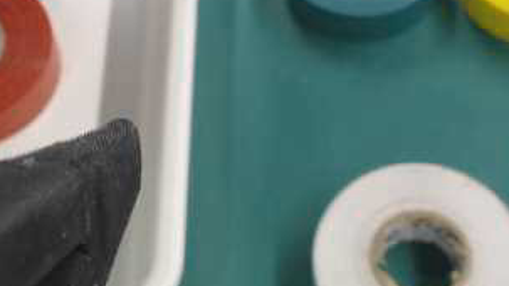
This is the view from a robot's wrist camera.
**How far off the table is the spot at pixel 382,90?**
roughly 0.0 inches

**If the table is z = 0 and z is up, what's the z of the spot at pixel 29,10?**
roughly 1.0 inches

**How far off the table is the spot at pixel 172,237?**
roughly 1.4 inches

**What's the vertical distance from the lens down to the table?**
roughly 14.8 inches

